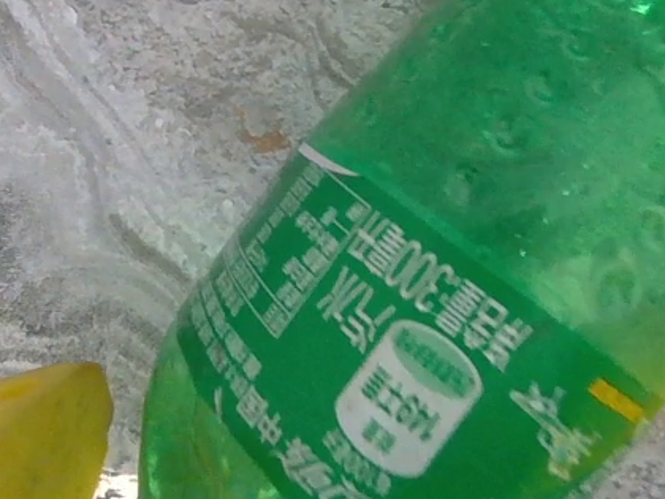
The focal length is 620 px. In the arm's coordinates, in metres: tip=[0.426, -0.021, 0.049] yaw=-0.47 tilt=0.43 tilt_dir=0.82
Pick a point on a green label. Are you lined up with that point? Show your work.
Green label: at (402, 393)
Going straight down, the gripper lands at: (393, 394)
Offset right in the image ≈ -0.002 m
Offset up in the image ≈ 0.013 m
Image right, in the arm's axes = (cos(yaw), sin(yaw)) = (cos(-0.47), sin(-0.47)) = (0.892, -0.453)
Image up, in the arm's axes = (-sin(yaw), cos(yaw)) = (0.453, 0.892)
Move = offset right × image right + offset up × image up = -0.002 × (0.892, -0.453) + 0.013 × (0.453, 0.892) = (0.004, 0.013) m
New position = tip + move = (0.426, -0.021) + (0.004, 0.013) = (0.430, -0.008) m
Length of the move = √(0.004² + 0.013²) = 0.014 m
Lined up (within 0.02 m)? 0.014 < 0.02, so yes
